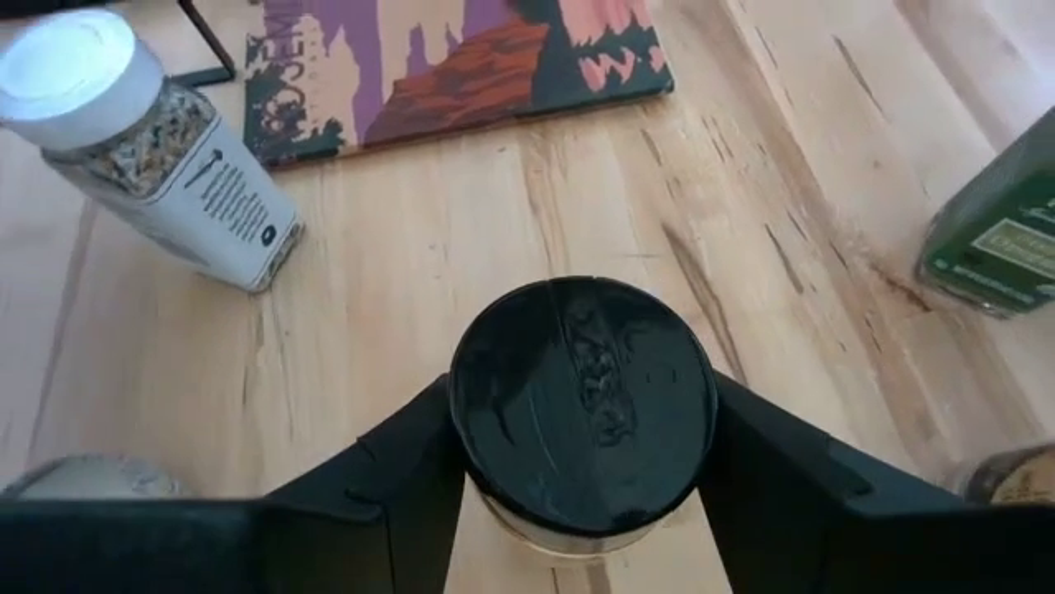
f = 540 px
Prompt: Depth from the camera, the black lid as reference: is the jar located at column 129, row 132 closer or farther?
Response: farther

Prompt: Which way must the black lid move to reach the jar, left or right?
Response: left

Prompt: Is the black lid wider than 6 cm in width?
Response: no

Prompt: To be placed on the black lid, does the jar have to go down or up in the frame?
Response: down

